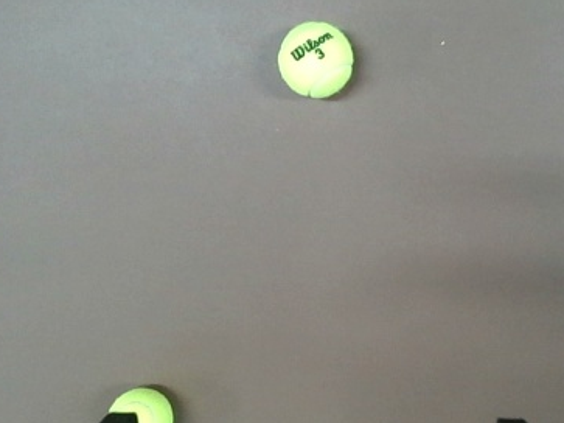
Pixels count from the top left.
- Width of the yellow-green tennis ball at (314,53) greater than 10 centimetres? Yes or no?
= no
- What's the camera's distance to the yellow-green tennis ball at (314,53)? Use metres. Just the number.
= 0.531
